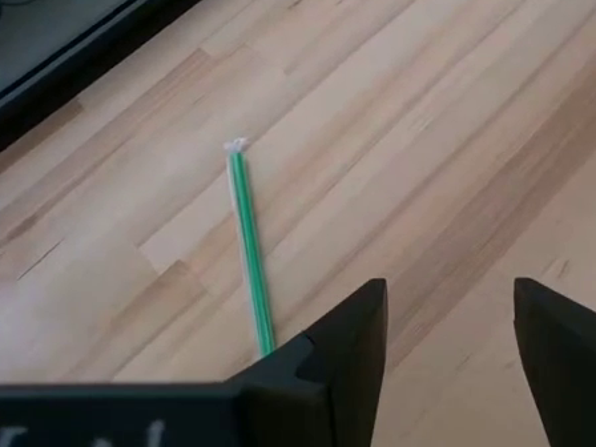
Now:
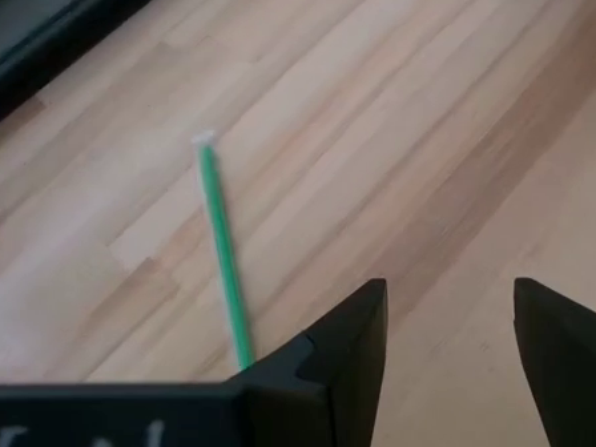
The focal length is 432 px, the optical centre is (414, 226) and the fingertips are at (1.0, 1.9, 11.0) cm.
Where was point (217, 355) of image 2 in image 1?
[243, 360]
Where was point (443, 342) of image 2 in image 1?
[466, 360]
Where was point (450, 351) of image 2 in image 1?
[472, 369]
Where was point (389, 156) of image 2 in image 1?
[420, 169]
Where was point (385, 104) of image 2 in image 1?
[417, 118]
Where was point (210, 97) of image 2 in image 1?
[244, 105]
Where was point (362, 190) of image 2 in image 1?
[392, 202]
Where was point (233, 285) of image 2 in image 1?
[260, 291]
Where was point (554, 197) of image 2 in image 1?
[585, 217]
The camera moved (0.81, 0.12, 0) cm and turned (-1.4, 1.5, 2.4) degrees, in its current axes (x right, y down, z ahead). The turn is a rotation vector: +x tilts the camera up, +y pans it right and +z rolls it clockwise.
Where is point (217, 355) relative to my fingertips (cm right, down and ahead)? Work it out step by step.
In image 1: (243, 360)
Lens distortion: small
With the camera's turn undone = (243, 360) rotated by (1.4, -1.5, -2.4) degrees = (237, 357)
Shift in x = 237 − 217 = 20 px
Pixels from centre = 237 − 414 = -177 px
Depth = (focal length × move right − pixels from centre × move ahead) ÷ shift = (432 × 0.81 − (-177) × 0) ÷ 20 = (349.92 − 0) ÷ 20 = 349.92 ÷ 20 = 17.5 cm
Right of the camera = (x − centre x) × depth ÷ focal length = (217 − 414) × 17.5 ÷ 432 = -8.0 cm
Down from the camera = (y − centre y) × depth ÷ focal length = (355 − 226) × 17.5 ÷ 432 = 5.2 cm
From the fingertips = (right, down, depth) − fingertips = (-8.0, 5.2, 17.5) − (1.0, 1.9, 11.0) = (-9.0, 3.3, 6.5) cm
Between the fingers? no
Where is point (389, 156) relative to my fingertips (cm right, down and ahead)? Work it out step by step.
In image 1: (420, 169)
Lens distortion: small
With the camera's turn undone = (420, 169) rotated by (1.4, -1.5, -2.4) degrees = (406, 158)
Shift in x = 406 − 389 = 17 px
Pixels from centre = 406 − 414 = -8 px
Depth = (focal length × move right − pixels from centre × move ahead) ÷ shift = (432 × 0.81 − (-8) × 0) ÷ 17 = (349.92 − 0) ÷ 17 = 349.92 ÷ 17 = 20.6 cm
Right of the camera = (x − centre x) × depth ÷ focal length = (389 − 414) × 20.6 ÷ 432 = -1.2 cm
Down from the camera = (y − centre y) × depth ÷ focal length = (156 − 226) × 20.6 ÷ 432 = -3.3 cm
From the fingertips = (right, down, depth) − fingertips = (-1.2, -3.3, 20.6) − (1.0, 1.9, 11.0) = (-2.2, -5.2, 9.6) cm
Between the fingers? no
